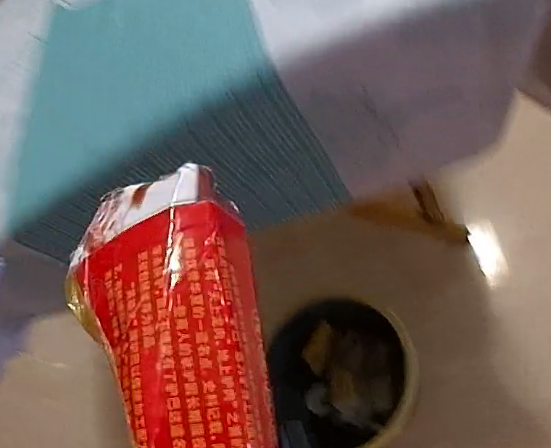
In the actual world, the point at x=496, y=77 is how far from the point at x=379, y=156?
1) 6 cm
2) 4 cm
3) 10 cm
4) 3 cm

3

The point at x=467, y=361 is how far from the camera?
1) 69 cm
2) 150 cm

1

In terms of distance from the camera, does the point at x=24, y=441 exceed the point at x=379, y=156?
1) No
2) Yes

2

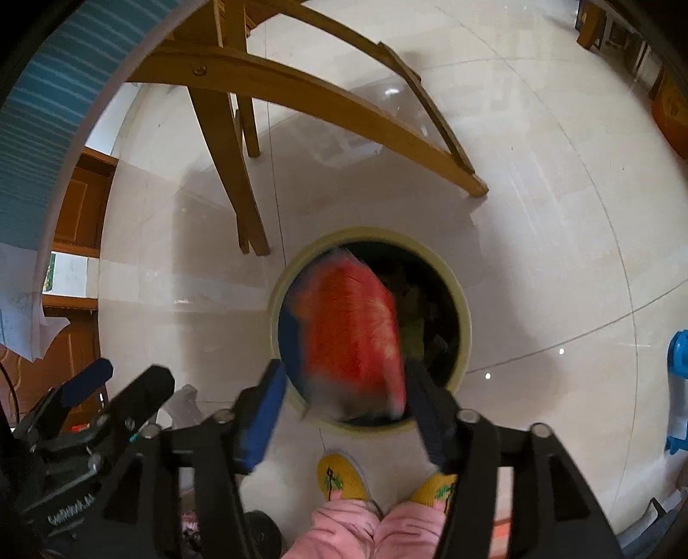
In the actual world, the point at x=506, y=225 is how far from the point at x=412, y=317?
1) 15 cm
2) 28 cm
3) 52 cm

2

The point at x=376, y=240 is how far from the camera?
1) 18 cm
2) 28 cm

2

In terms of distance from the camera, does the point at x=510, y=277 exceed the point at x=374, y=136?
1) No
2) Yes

2

